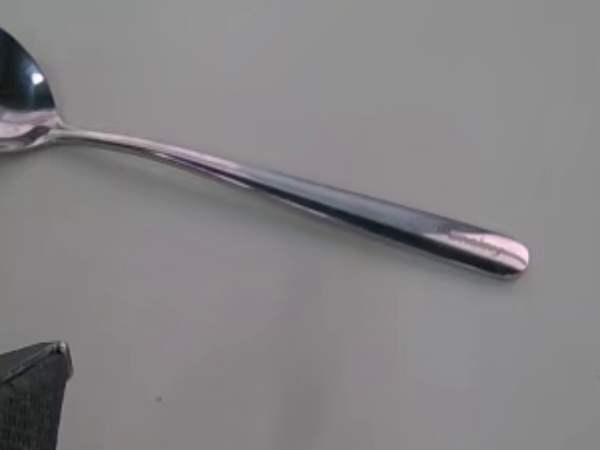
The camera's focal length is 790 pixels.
[request] Need to know the nearer one: the surface at (254, 339) or the surface at (138, 138).
[reply] the surface at (254, 339)
[request] The surface at (311, 277) is how far from the camera? [millimetres]
[reply] ~191 millimeters
[request] If I drew a straight line from the surface at (270, 387) to the surface at (311, 277), how long would it be? [millimetres]
[reply] ~31 millimeters
[request] Given the surface at (12, 385) and the surface at (270, 387), return the one closer to the camera.
[reply] the surface at (12, 385)
[request] Does the gap between the lens and the surface at (198, 265) exceed 110 millimeters? True or false?
[reply] true
